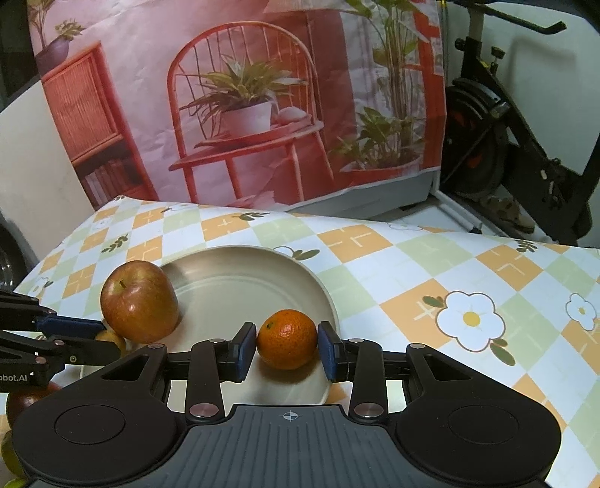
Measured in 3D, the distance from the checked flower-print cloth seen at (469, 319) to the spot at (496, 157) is 94.6 centimeters.
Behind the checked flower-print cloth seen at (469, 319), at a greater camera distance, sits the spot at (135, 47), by 29.9 centimeters.
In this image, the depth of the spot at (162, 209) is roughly 41.7 centimeters.
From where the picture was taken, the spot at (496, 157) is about 74.7 centimeters away.
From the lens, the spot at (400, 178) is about 94.4 centimeters away.
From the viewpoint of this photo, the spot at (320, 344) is 12.8 centimeters away.
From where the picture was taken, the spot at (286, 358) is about 13.5 centimeters away.
